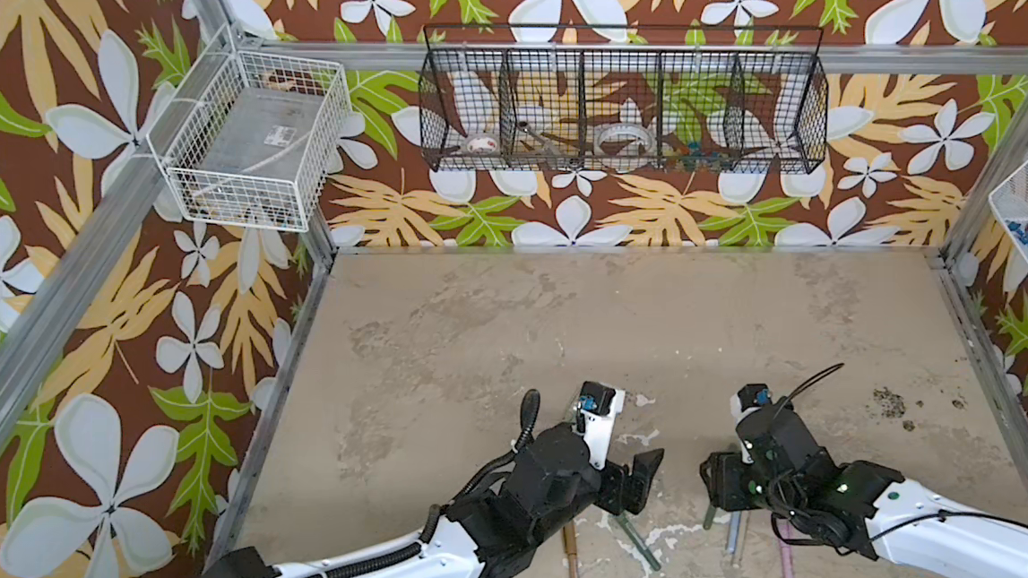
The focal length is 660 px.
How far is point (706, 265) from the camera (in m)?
1.211
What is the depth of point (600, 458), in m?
0.733
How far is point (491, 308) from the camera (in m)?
1.148
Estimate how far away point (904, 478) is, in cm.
60.6
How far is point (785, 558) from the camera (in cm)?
86.6
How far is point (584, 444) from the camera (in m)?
0.653
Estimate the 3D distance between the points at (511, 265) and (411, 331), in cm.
21.9
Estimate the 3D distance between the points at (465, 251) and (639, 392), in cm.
46.8
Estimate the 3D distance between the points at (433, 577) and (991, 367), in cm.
99.1
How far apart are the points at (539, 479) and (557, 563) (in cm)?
32.1
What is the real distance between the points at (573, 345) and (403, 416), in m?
0.289
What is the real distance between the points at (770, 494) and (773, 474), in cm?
6.4
